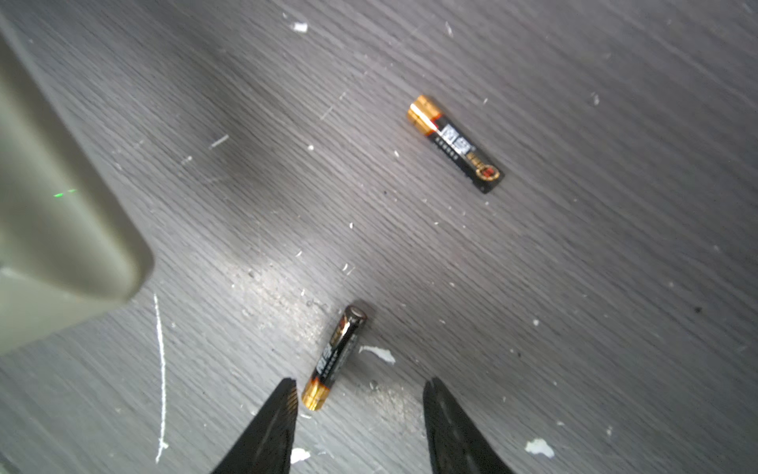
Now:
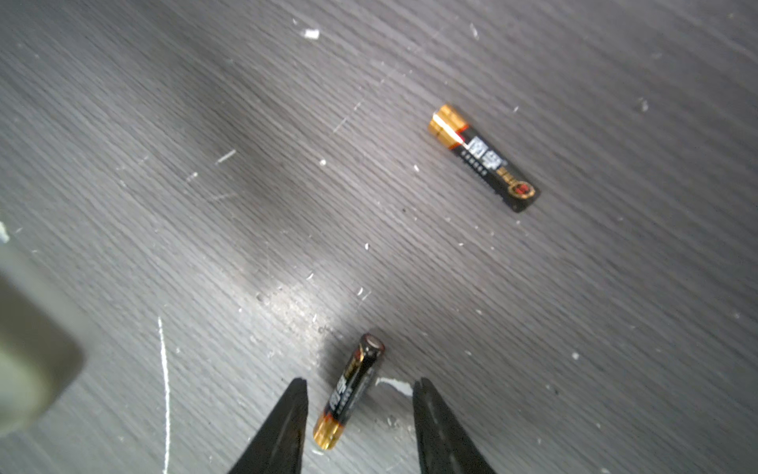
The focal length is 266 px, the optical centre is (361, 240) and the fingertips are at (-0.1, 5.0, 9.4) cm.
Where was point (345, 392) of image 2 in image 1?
[331, 357]
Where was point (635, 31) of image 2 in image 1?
[589, 33]
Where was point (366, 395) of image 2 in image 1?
[350, 361]
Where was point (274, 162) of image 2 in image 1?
[266, 147]
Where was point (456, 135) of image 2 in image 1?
[431, 123]
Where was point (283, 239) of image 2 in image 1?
[273, 219]
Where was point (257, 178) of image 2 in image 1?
[249, 162]
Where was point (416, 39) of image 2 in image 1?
[397, 35]
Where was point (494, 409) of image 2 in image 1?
[465, 372]
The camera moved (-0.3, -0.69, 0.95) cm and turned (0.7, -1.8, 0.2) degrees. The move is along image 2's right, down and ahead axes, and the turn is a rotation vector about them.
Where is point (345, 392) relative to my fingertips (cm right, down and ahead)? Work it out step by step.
Match in image 1: (331, 357)
Lens distortion: small
Without the rotation = (331, 357) rotated by (-0.7, 1.8, -0.2) degrees = (340, 361)
Disparity in y = 361 - 392 = -31 px
Pixels from centre = 361 - 240 = 121 px
Depth = (focal length * move down - pixels from centre * move ahead) / disparity = (266 * (-0.69) - 121 * 0.95) / (-31) = (-183.54 - 114.95) / (-31) = -298.49 / (-31) = 9.6 cm
Right of the camera ~ -0.6 cm
Down from the camera ~ 5.2 cm
Offset = (right, down, depth) - fingertips = (-0.6, 5.2, 9.6) - (-0.1, 5.0, 9.4) = (-0.5, 0.2, 0.2) cm
Between the fingers? yes
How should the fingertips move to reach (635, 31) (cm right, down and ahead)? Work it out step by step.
Match in image 1: (589, 33)
Lens distortion: small
Without the rotation = (589, 33) rotated by (-0.7, 1.8, -0.2) degrees = (601, 32)
Disparity in x = 601 - 635 = -34 px
Pixels from centre = 601 - 361 = 240 px
Depth = (focal length * move right - pixels from centre * move ahead) / disparity = (266 * (-0.3) - 240 * 0.95) / (-34) = (-79.8 - 228) / (-34) = -307.8 / (-34) = 9.1 cm
Right of the camera ~ 9.4 cm
Down from the camera ~ -6.7 cm
Offset = (right, down, depth) - fingertips = (9.4, -6.7, 9.1) - (-0.1, 5.0, 9.4) = (9.5, -11.7, -0.3) cm
Between the fingers? no
